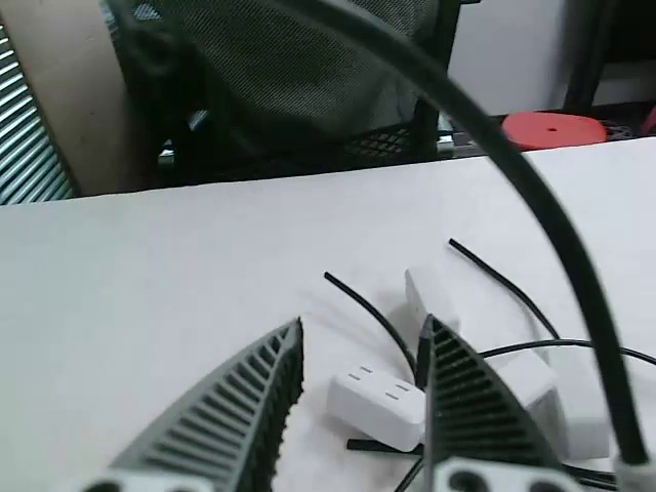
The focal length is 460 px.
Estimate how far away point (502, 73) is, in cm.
188.9
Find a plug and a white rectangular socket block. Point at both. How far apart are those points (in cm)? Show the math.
Plug: pixel (374, 402), depth ≈ 22.3 cm
White rectangular socket block: pixel (426, 294), depth ≈ 28.2 cm
Offset across the image ≈ 5.9 cm
Depth offset = 28.2 − 22.3 = 5.9 cm
Straight-line distance = √(offset across the image² + depth offset²) = √(5.9² + 5.9²) = 8.3 cm
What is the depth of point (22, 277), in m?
0.38
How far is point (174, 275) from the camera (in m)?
0.36
